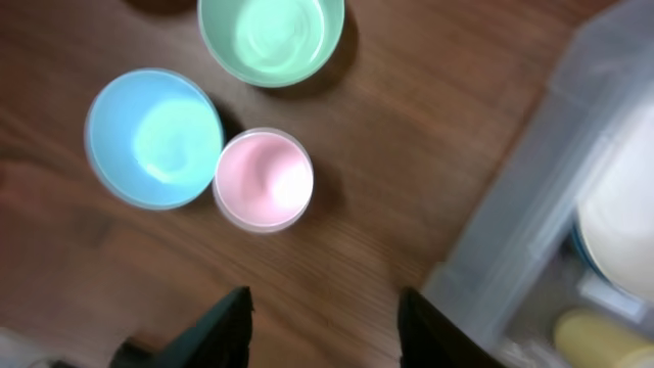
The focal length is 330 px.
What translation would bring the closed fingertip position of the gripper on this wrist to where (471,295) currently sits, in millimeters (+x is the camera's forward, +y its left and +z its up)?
(170, -116, -55)

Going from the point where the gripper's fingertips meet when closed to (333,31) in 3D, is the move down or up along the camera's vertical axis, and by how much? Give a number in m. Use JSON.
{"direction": "up", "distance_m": 0.169}

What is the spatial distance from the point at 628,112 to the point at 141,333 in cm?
50.2

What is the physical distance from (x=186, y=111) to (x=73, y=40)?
0.13 metres

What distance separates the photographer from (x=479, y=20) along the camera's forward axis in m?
0.31

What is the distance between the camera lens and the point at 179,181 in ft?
1.11

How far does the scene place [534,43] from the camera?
31.4cm

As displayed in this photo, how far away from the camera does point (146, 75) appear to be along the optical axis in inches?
11.77

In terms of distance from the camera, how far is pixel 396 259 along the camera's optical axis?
347mm

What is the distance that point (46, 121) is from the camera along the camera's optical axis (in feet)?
1.11

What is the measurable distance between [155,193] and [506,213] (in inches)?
12.90

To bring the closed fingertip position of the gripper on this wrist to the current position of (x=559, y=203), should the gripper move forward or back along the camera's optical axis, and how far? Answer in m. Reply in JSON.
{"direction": "forward", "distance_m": 0.113}

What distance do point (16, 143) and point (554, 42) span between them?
0.55m

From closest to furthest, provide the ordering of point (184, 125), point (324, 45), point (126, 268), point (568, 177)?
point (568, 177) → point (324, 45) → point (184, 125) → point (126, 268)

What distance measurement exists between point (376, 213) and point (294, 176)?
91 millimetres

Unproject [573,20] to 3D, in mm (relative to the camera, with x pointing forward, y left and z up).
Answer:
(309, -231, 155)

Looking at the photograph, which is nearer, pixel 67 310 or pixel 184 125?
pixel 184 125

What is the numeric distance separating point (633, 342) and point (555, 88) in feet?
0.79

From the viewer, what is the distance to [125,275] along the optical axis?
0.36 metres

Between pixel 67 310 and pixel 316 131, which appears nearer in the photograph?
pixel 316 131

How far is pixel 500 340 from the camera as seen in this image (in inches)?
14.02

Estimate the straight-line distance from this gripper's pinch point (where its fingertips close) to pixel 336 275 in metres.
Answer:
0.26

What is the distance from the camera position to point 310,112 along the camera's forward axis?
0.33 meters

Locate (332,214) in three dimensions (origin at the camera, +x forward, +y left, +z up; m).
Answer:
(0.342, -0.004, -0.030)

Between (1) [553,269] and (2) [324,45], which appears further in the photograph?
(1) [553,269]

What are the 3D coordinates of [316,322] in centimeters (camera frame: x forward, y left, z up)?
(36.0, 1.3, -14.9)

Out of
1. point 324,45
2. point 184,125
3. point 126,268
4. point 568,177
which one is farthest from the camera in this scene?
point 126,268
